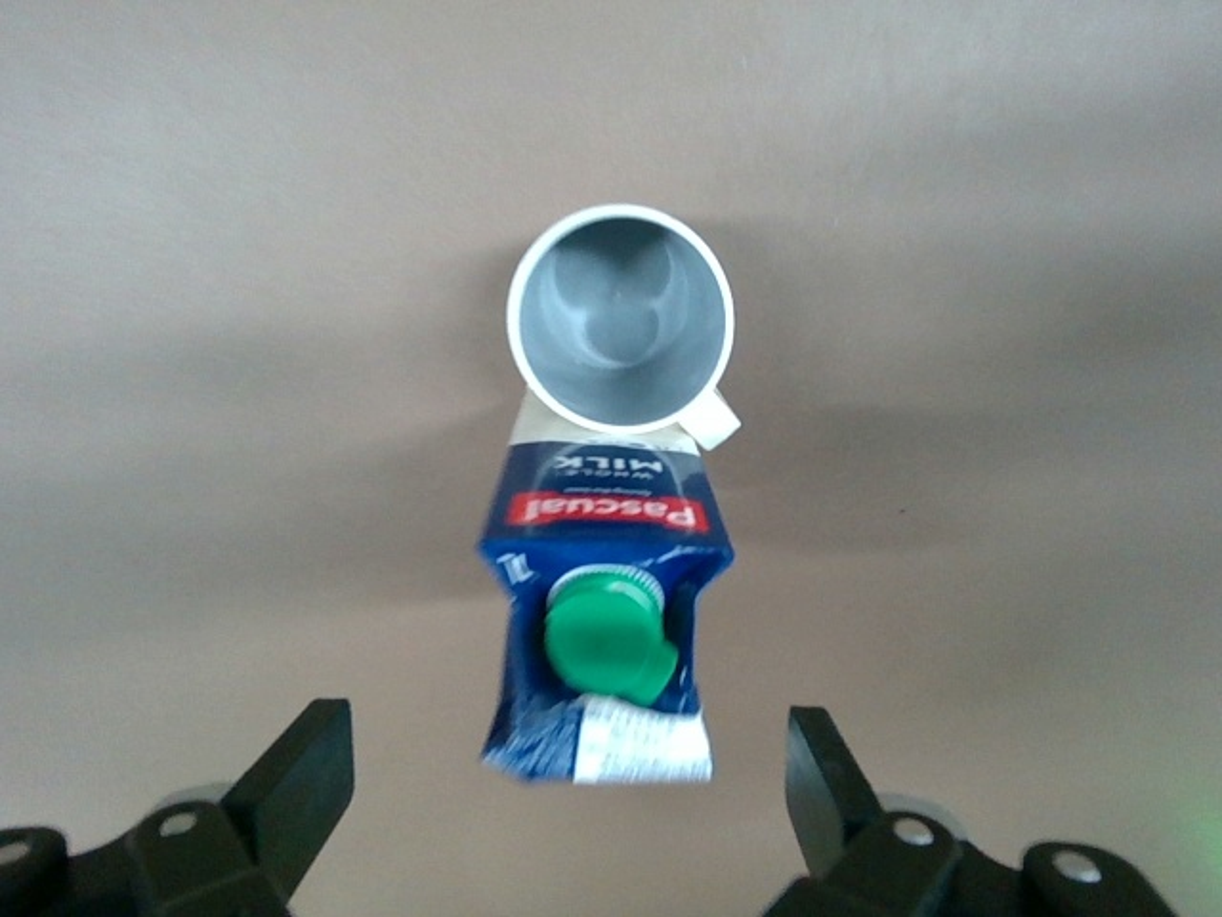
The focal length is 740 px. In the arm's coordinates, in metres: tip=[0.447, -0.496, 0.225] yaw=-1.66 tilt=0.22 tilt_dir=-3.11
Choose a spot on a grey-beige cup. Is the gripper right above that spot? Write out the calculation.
Grey-beige cup: at (621, 316)
Where the gripper would land: (574, 659)
Offset right in the image ≈ 0.020 m
Offset up in the image ≈ 0.070 m
Image right, in the arm's axes = (cos(yaw), sin(yaw)) = (cos(-1.66), sin(-1.66)) = (-0.089, -0.996)
Image up, in the arm's axes = (-sin(yaw), cos(yaw)) = (0.996, -0.089)
Move = offset right * image right + offset up * image up = 0.020 * (-0.089, -0.996) + 0.070 * (0.996, -0.089) = (0.068, -0.026) m
Target = tip + move = (0.447, -0.496) + (0.068, -0.026) = (0.515, -0.522) m
Length of the move = sqrt(0.068^2 + (-0.026)^2) = 0.073 m
Lined up (within 0.02 m)? 0.073 >= 0.02, so no
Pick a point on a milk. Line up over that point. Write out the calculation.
Milk: at (602, 612)
Where the gripper would land: (574, 659)
Offset right in the image ≈ 0.008 m
Offset up in the image ≈ 0.013 m
Image right, in the arm's axes = (cos(yaw), sin(yaw)) = (cos(-1.66), sin(-1.66)) = (-0.089, -0.996)
Image up, in the arm's axes = (-sin(yaw), cos(yaw)) = (0.996, -0.089)
Move = offset right * image right + offset up * image up = 0.008 * (-0.089, -0.996) + 0.013 * (0.996, -0.089) = (0.012, -0.009) m
Target = tip + move = (0.447, -0.496) + (0.012, -0.009) = (0.459, -0.505) m
Length of the move = sqrt(0.012^2 + (-0.009)^2) = 0.015 m
Lined up before moving (within 0.02 m)? 0.015 < 0.02, so yes
